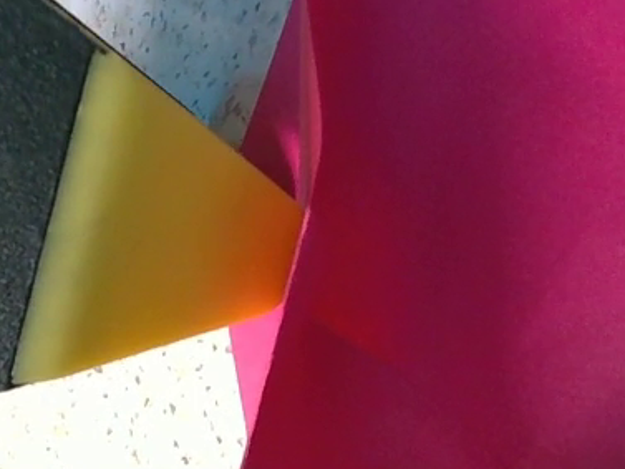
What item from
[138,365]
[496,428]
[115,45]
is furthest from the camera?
[115,45]

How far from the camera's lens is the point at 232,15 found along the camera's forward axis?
149 mm

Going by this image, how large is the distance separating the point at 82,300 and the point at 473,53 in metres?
0.072

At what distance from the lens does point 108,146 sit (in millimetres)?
62

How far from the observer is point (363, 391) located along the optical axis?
0.111m

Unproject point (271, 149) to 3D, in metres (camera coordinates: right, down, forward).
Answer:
(-0.009, -0.017, 0.136)

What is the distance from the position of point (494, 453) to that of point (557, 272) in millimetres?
28

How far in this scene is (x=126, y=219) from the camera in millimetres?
66

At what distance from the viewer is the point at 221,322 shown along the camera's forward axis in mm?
83

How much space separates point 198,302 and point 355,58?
2.35 inches

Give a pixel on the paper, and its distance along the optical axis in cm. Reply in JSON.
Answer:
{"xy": [531, 212], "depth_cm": 9.7}

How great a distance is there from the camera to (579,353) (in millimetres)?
91

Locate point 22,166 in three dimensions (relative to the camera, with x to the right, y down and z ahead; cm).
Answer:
(-2.8, -0.7, 5.9)

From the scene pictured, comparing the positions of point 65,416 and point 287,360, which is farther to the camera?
point 65,416

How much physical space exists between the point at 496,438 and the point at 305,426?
36mm

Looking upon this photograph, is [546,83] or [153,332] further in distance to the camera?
[546,83]

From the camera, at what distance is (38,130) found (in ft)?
0.195

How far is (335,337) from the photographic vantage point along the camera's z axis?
0.115 m
